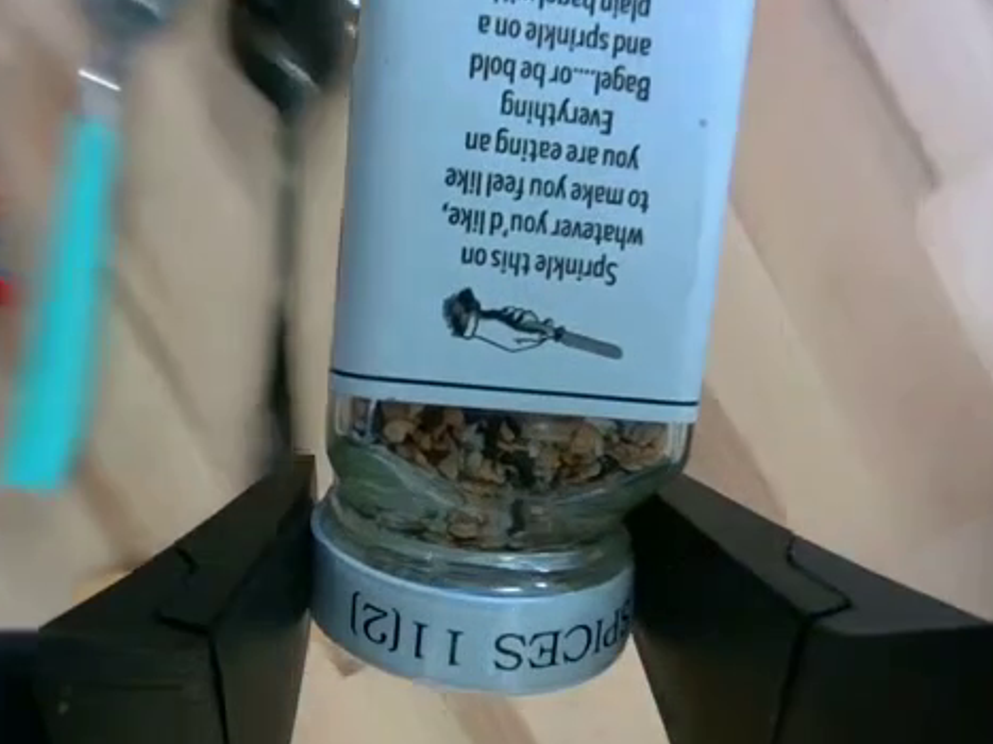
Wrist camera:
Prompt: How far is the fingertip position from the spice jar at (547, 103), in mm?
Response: about 61 mm

